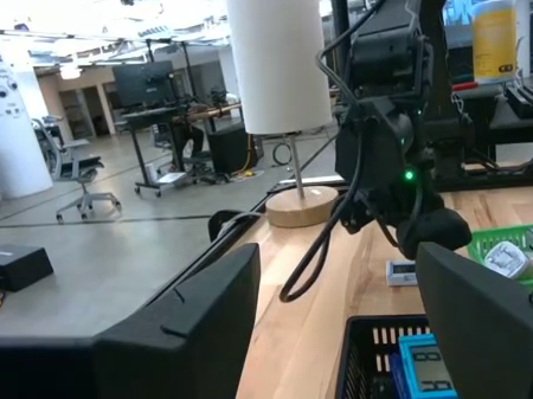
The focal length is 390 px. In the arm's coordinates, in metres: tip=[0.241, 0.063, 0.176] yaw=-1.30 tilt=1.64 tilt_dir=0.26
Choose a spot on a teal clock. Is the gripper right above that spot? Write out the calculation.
Teal clock: pixel (426, 374)
Going straight down, the gripper lands: below the picture
Error right in the picture ≈ 0.044 m
Error up in the picture ≈ 0.106 m
Picture right, in the arm's axes = (cos(yaw), sin(yaw)) = (cos(-1.30), sin(-1.30)) = (0.267, -0.964)
Picture up, in the arm's axes = (-sin(yaw), cos(yaw)) = (0.964, 0.267)
Move = error right * picture right + error up * picture up = 0.044 * (0.267, -0.964) + 0.106 * (0.964, 0.267) = (0.114, -0.014) m
New position = tip + move = (0.241, 0.063) + (0.114, -0.014) = (0.355, 0.049) m
Length of the move = sqrt(0.114^2 + (-0.014)^2) = 0.115 m
Lined up (within 0.02 m)? 0.115 >= 0.02, so no
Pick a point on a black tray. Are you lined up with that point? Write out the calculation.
Black tray: pixel (374, 332)
Going straight down, the gripper lands: below the picture
Error right in the picture ≈ 0.019 m
Error up in the picture ≈ 0.165 m
Picture right, in the arm's axes = (cos(yaw), sin(yaw)) = (cos(-1.30), sin(-1.30)) = (0.267, -0.964)
Picture up, in the arm's axes = (-sin(yaw), cos(yaw)) = (0.964, 0.267)
Move = error right * picture right + error up * picture up = 0.019 * (0.267, -0.964) + 0.165 * (0.964, 0.267) = (0.164, 0.026) m
New position = tip + move = (0.241, 0.063) + (0.164, 0.026) = (0.405, 0.089) m
Length of the move = sqrt(0.164^2 + 0.026^2) = 0.166 m
Lined up (within 0.02 m)? 0.166 >= 0.02, so no
